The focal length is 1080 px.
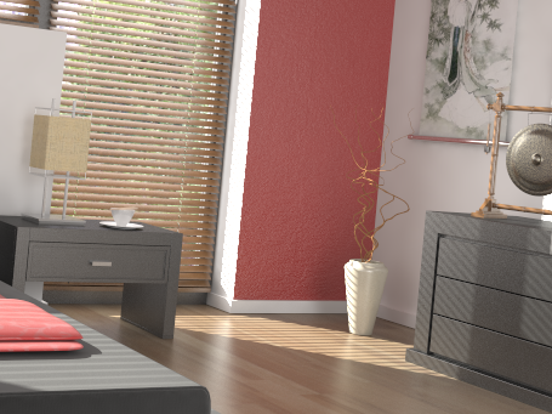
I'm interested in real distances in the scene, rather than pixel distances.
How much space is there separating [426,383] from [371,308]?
85 cm

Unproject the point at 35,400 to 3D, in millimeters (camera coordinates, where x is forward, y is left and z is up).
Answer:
(2067, 461, -370)

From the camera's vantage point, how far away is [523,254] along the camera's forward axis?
3.96m

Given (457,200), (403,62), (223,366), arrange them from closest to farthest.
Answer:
(223,366)
(457,200)
(403,62)

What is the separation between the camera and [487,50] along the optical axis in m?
4.90

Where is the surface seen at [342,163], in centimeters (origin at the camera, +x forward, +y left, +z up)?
(540, -33, 22)

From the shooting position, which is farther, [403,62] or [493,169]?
[403,62]

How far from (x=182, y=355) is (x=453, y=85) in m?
1.92

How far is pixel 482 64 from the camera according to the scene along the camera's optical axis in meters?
4.93

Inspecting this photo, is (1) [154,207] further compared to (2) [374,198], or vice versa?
(2) [374,198]

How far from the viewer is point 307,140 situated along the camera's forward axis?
527cm

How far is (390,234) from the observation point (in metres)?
5.45

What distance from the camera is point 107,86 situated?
16.1 feet

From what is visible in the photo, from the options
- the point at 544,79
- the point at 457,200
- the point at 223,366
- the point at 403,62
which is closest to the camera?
the point at 223,366

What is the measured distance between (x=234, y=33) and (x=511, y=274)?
1936mm

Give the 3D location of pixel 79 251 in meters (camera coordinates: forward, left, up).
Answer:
(4.09, 0.75, -0.17)

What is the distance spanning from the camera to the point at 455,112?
16.6ft

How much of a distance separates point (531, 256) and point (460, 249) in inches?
14.1

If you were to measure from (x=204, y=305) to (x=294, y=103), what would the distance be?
3.50ft

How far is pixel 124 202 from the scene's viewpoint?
4.94 m

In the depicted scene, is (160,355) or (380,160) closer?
(160,355)

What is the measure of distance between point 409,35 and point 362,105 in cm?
41

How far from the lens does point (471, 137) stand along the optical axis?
497cm
